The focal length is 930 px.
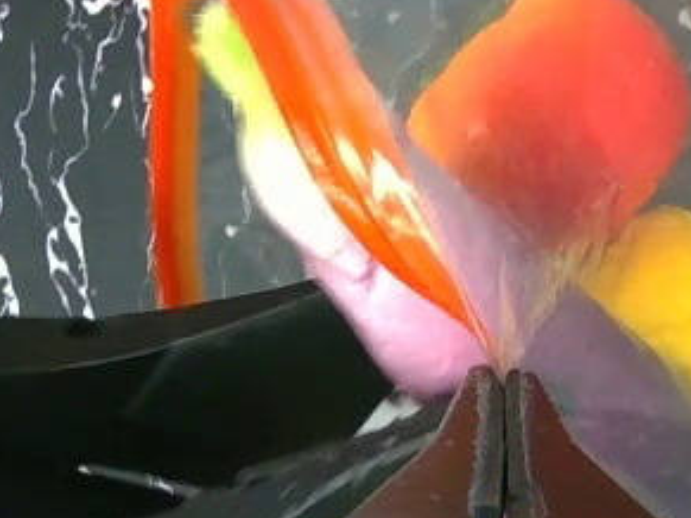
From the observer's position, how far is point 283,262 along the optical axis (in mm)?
435

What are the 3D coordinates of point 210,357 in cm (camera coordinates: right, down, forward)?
(-2.6, 2.0, 19.4)

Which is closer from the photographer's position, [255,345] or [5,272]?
[255,345]

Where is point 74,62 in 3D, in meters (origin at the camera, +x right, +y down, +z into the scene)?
(-0.131, -0.097, 0.491)

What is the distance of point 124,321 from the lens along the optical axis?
0.20 meters

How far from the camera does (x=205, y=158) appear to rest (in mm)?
446

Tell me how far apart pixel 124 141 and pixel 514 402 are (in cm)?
38.4

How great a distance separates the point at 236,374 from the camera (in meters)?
0.20

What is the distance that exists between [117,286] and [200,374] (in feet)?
1.00

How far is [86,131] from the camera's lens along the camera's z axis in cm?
49.1

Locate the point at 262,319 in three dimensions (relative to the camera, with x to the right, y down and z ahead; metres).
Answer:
(-0.016, 0.012, 0.193)

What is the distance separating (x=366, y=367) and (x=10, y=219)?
36.7 cm

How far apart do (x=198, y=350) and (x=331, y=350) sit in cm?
2.7

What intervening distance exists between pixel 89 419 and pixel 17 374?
0.056 ft

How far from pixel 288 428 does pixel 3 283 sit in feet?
1.19

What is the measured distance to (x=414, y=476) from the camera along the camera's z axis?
0.327ft

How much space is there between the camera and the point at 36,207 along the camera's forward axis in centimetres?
51.2

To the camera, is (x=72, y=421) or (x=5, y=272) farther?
(x=5, y=272)

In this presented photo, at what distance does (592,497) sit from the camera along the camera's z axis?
0.09 metres

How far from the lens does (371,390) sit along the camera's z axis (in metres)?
0.21
